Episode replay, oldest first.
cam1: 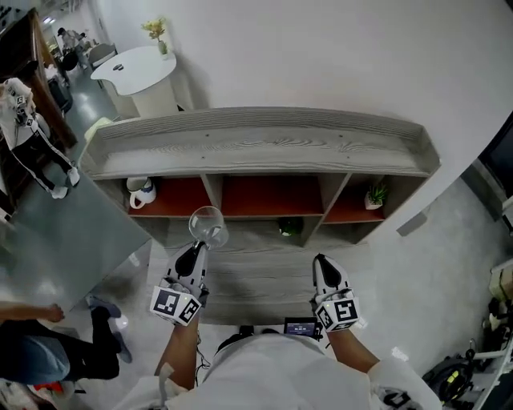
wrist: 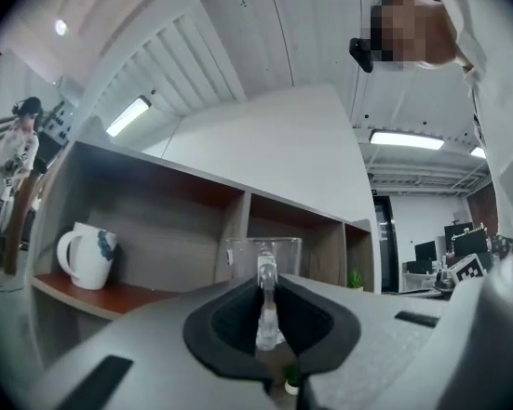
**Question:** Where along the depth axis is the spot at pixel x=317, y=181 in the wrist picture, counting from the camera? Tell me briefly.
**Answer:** Roughly 782 mm from the viewpoint.

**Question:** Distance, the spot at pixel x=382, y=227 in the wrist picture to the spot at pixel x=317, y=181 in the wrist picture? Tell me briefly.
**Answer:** About 3442 mm, straight-line.

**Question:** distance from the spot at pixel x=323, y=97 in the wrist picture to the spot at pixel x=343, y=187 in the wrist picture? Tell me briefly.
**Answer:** About 983 mm, straight-line.

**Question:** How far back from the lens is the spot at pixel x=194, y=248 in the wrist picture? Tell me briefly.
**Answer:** Somewhere near 282 mm.

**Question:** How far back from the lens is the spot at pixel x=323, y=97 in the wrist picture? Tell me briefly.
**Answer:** About 1057 mm.

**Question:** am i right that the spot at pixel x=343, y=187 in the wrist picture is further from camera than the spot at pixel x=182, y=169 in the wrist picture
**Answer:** Yep.

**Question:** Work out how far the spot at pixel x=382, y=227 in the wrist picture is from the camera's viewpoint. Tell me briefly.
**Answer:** Maybe 2724 mm.

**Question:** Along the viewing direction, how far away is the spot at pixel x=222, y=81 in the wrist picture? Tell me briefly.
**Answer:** Depth: 1334 mm.

